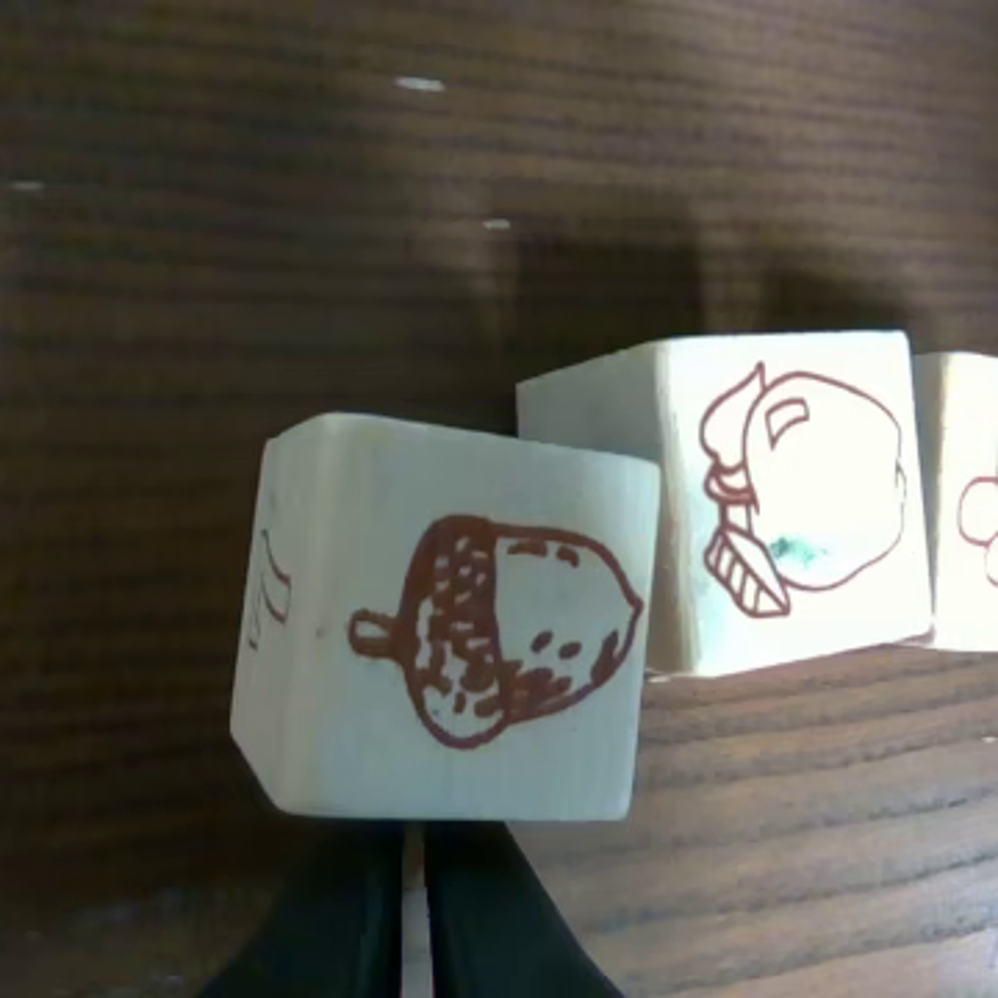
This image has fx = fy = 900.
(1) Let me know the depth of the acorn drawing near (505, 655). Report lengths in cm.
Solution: around 7.3 cm
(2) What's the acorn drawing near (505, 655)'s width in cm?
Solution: around 2.0 cm
